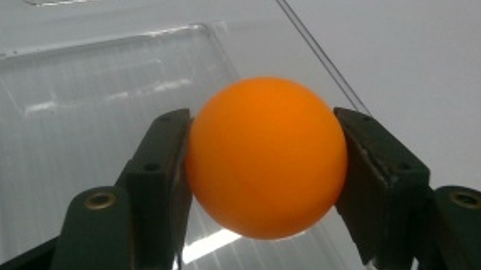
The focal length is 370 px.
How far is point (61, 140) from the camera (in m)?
0.208
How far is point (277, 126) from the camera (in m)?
0.069
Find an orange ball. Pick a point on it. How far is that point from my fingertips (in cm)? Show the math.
Where the fingertips would meet: at (257, 140), depth ~ 11.4 cm
Orange ball: at (267, 150), depth ~ 6.8 cm
Forward = object depth - fingertip depth = 6.8 - 11.4 = -4.6 cm
Right of the fingertips ~ -0.2 cm
Down from the fingertips ~ -0.1 cm
Distance = sqrt(forward**2 + right**2 + down**2) = sqrt((-4.6)**2 + (-0.2)**2 + (-0.1)**2) = 4.6 cm
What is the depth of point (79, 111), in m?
0.220
